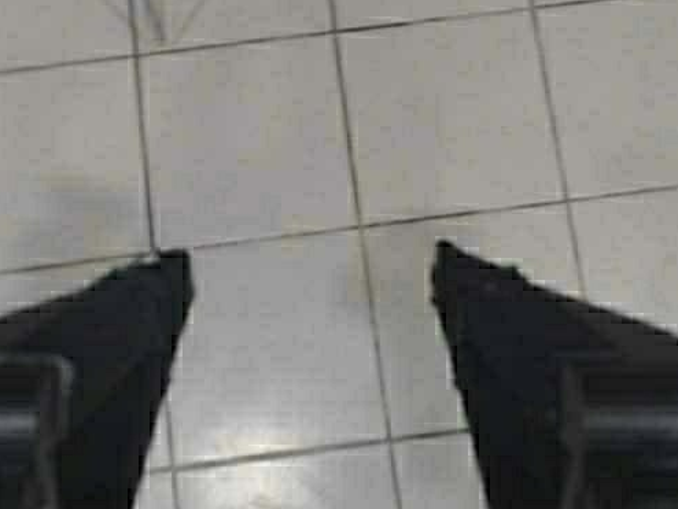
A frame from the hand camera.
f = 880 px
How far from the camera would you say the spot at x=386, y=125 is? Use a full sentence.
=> The spot at x=386, y=125 has a depth from the camera of 115.6 centimeters.
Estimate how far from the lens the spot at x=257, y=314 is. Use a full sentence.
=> By my estimate, the spot at x=257, y=314 is 112.1 centimeters from the camera.
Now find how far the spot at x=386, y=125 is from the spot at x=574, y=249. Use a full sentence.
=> Measured point to point, the spot at x=574, y=249 and the spot at x=386, y=125 are 28.9 centimeters apart.
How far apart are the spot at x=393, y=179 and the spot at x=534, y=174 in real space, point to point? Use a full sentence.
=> In the real scene, the spot at x=393, y=179 and the spot at x=534, y=174 are separated by 18.4 centimeters, point to point.
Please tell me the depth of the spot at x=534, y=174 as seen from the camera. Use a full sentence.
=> Measured from the camera, the spot at x=534, y=174 is 115.2 centimeters away.
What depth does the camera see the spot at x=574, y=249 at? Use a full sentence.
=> From the viewpoint of this photo, the spot at x=574, y=249 is 114.1 centimeters away.
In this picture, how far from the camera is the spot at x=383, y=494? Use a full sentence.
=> From the viewpoint of this photo, the spot at x=383, y=494 is 109.5 centimeters away.
